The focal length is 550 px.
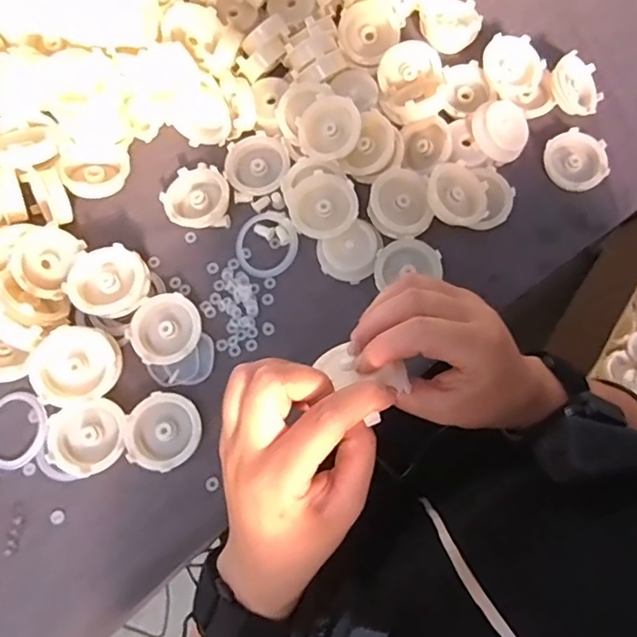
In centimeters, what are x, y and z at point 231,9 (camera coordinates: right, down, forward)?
(-7.7, -28.5, 49.5)

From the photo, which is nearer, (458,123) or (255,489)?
(255,489)

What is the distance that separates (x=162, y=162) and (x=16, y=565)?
32.6cm

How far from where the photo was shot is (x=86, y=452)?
44.2cm

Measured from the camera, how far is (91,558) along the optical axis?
447 mm

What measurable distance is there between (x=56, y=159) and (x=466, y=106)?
354mm

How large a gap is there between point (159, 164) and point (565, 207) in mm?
356

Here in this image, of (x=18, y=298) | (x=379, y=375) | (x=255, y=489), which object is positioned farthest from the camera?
(x=18, y=298)

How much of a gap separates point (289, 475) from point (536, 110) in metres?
0.394

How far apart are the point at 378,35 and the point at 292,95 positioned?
0.337 ft

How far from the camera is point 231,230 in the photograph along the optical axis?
475 millimetres

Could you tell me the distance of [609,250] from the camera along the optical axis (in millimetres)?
968

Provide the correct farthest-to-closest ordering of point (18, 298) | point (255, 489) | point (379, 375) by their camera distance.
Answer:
1. point (18, 298)
2. point (379, 375)
3. point (255, 489)

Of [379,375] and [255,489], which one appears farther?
[379,375]

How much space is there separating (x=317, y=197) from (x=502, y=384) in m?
0.230

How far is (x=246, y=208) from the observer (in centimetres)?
47.7

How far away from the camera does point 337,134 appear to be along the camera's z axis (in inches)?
17.48

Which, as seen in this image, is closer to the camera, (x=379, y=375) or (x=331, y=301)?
(x=379, y=375)

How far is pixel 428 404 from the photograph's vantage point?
28.9 cm

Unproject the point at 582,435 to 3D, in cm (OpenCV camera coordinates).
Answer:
(13.6, 5.8, 27.0)

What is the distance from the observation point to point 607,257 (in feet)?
3.202

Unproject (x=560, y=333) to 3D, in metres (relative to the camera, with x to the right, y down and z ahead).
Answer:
(0.495, 0.028, 1.063)

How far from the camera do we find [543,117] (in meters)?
0.467
